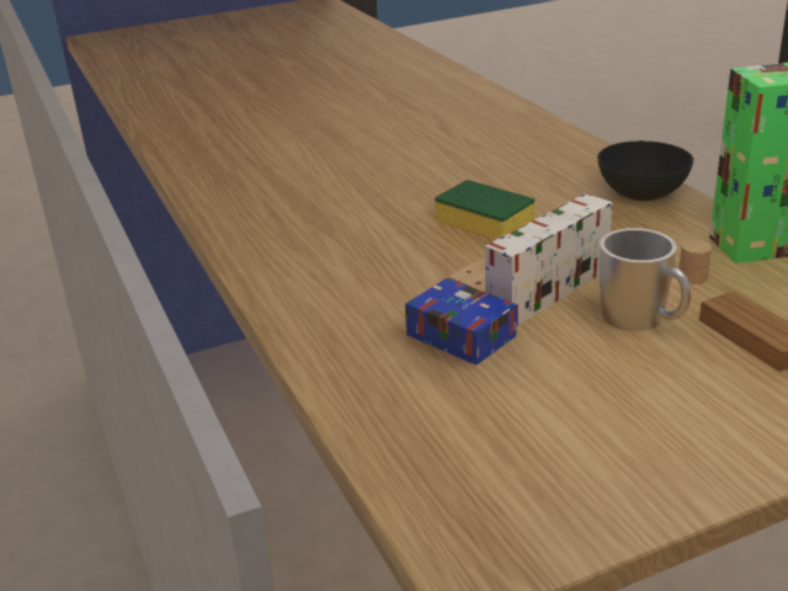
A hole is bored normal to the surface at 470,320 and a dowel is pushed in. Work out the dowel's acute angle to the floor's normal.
0°.
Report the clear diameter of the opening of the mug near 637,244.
0.07 m.
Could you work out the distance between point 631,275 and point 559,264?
0.10 m.
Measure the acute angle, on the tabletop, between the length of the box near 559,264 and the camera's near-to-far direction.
48°.
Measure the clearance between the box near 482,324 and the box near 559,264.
0.01 m.
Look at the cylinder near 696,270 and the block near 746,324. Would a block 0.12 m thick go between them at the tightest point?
No.
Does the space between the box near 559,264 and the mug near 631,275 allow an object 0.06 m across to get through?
No.
